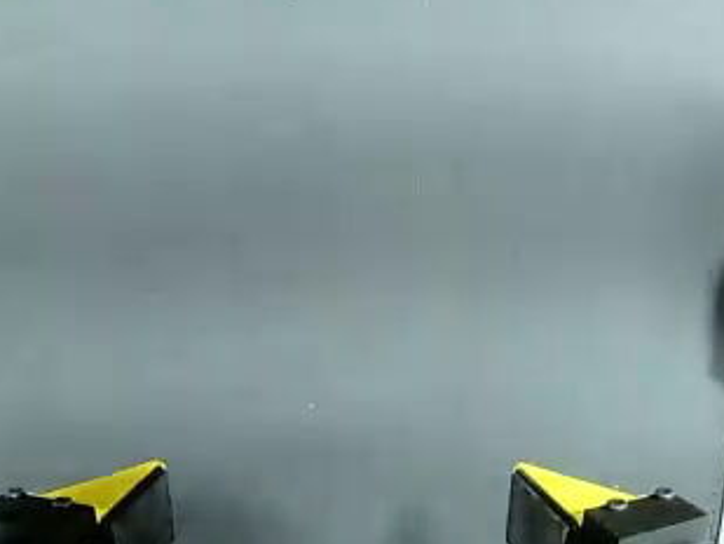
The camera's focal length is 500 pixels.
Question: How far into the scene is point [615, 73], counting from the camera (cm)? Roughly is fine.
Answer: 21 cm.

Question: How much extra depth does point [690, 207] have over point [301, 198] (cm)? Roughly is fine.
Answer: 3 cm.

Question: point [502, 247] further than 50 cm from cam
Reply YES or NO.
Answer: NO.

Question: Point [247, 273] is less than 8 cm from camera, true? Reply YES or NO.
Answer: NO.

